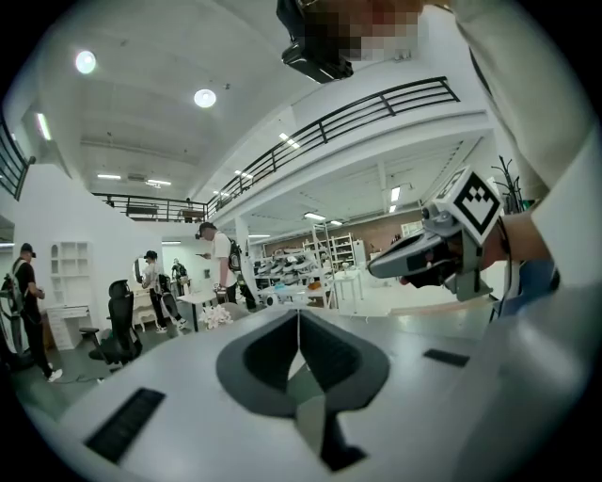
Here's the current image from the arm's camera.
range to the surface at column 392, row 123 (metres): 1.5
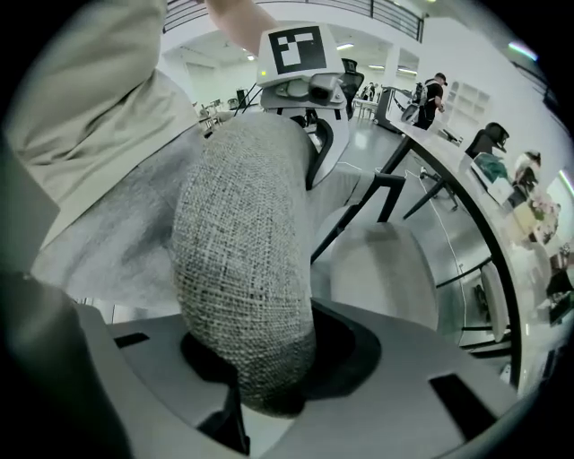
range to the surface at column 356, row 129 (metres): 2.3
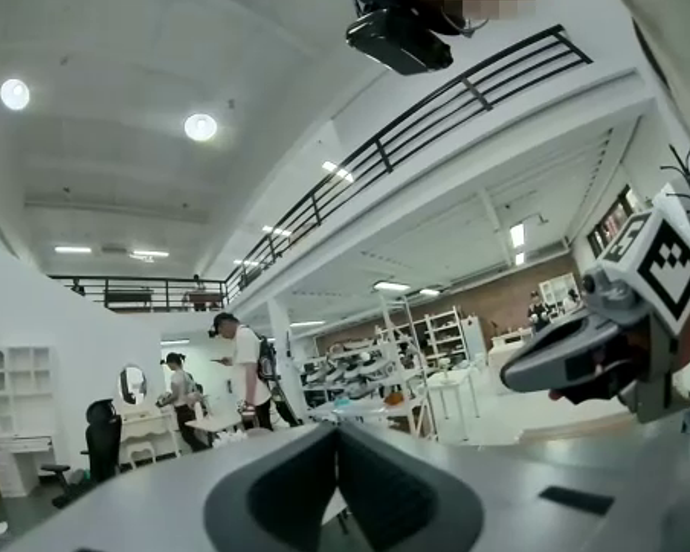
range to the surface at column 367, row 182 (metres): 3.0
